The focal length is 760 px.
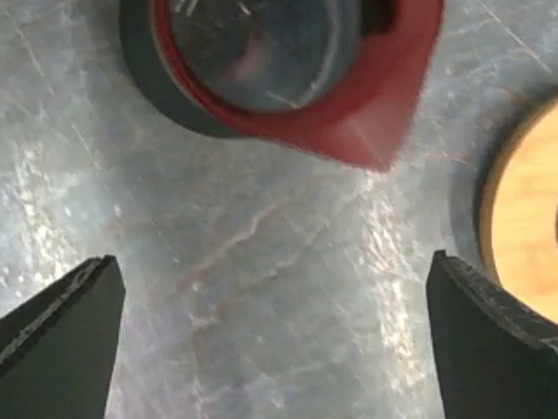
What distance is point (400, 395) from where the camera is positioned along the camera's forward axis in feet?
1.152

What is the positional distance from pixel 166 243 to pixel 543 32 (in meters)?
0.190

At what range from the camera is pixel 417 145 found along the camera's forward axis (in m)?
0.331

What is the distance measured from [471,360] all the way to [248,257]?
8.37 inches

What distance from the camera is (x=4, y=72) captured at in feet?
0.959

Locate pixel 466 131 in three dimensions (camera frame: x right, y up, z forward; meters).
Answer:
(0.083, 0.035, 0.334)

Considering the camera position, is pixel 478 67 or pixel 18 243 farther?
pixel 478 67

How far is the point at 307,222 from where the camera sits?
0.328 metres

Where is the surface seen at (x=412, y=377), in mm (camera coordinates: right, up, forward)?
(61, -77, 351)

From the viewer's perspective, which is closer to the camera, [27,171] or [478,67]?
[27,171]

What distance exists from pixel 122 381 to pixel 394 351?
4.79 inches

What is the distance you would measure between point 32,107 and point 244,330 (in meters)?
0.129

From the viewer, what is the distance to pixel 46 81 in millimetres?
296

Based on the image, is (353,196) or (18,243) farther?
(353,196)

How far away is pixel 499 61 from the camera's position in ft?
1.086

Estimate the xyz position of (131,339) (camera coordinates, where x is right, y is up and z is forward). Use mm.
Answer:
(-62, -55, 322)

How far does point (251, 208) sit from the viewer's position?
321mm

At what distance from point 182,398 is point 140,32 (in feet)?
0.515

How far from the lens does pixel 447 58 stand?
1.069 feet

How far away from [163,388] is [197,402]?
1.7 centimetres

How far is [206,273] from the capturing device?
1.060 feet
